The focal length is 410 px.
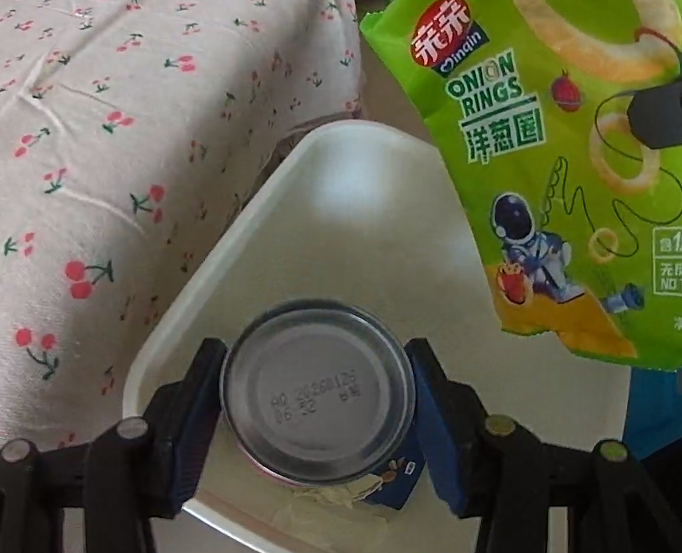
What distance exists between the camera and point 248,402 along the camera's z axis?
0.321 feet

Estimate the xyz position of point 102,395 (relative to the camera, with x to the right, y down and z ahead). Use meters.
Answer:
(-0.077, 0.041, 0.114)

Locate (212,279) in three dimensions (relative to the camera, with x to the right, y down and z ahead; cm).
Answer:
(-4.6, 0.1, 14.2)

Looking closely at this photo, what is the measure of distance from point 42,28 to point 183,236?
0.17 metres

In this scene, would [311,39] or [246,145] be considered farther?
[311,39]

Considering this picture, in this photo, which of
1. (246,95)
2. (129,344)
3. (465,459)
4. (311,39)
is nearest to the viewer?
(465,459)

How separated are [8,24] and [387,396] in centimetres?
30.5

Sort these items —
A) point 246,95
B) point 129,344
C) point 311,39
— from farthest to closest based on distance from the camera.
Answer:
1. point 311,39
2. point 246,95
3. point 129,344

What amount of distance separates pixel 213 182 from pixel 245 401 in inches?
3.79

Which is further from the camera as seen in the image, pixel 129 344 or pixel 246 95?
pixel 246 95

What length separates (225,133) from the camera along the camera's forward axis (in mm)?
160

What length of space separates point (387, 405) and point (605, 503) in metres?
0.06

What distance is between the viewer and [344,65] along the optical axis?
234mm

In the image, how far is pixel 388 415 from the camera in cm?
10.0

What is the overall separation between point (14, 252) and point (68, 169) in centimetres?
3.7

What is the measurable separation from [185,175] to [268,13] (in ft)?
0.38

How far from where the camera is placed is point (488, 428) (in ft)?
0.27

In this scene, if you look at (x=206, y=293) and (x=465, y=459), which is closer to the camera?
(x=465, y=459)

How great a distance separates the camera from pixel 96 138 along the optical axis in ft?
0.42

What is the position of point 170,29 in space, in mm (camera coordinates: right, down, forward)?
(-85, -124, 166)

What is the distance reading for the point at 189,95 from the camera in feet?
0.48

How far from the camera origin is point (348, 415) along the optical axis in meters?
0.10

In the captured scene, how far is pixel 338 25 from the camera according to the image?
22.9 cm
